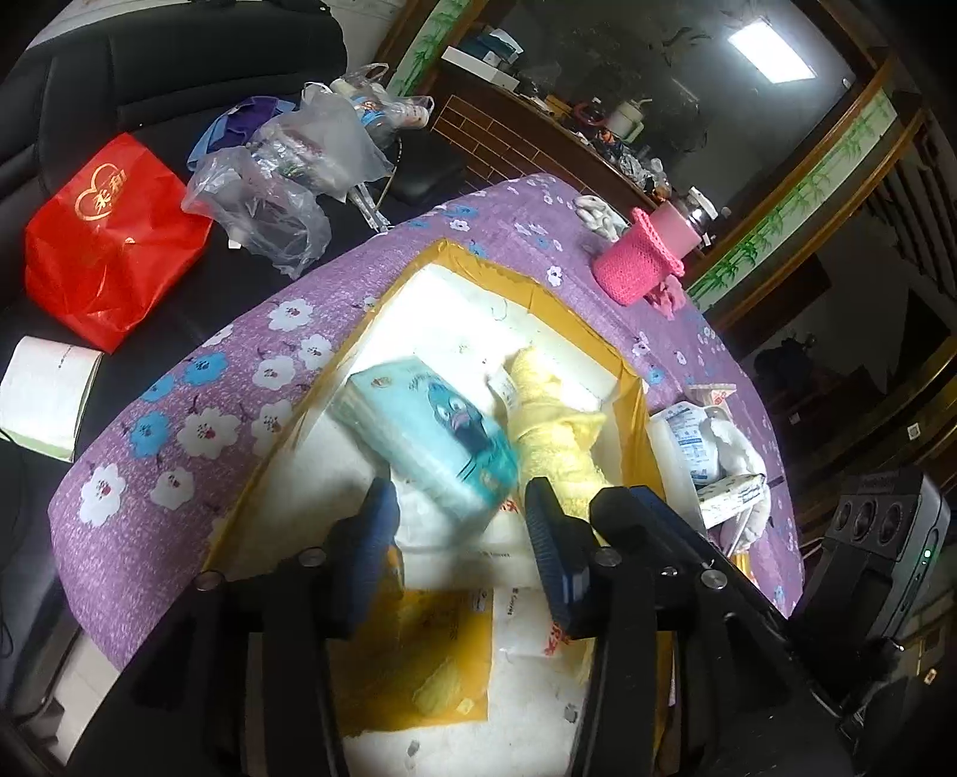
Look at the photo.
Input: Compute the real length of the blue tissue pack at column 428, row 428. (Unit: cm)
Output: Looks like 7.6 centimeters.
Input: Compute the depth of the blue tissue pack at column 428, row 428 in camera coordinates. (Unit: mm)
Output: Estimated at 140 millimeters.
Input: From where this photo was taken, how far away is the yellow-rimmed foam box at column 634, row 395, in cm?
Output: The depth is 25.5 centimeters.
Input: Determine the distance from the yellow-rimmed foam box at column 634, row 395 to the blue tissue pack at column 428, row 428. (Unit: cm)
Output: Looks like 18.3 centimeters.
